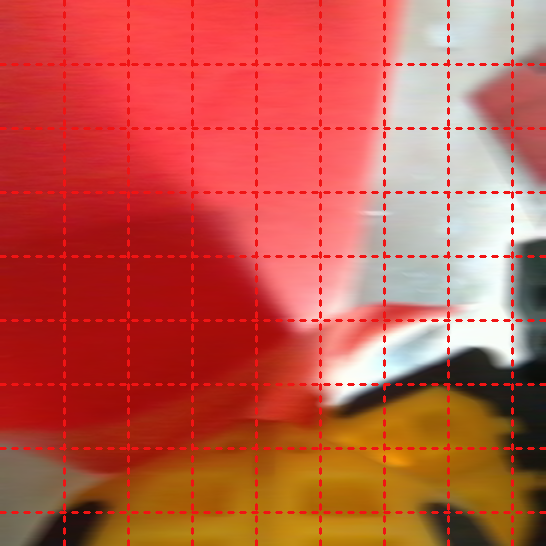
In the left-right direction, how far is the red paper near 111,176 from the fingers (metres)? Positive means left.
0.020
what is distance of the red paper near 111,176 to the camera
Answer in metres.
0.067
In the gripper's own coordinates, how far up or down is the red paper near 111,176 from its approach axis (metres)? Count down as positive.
-0.052
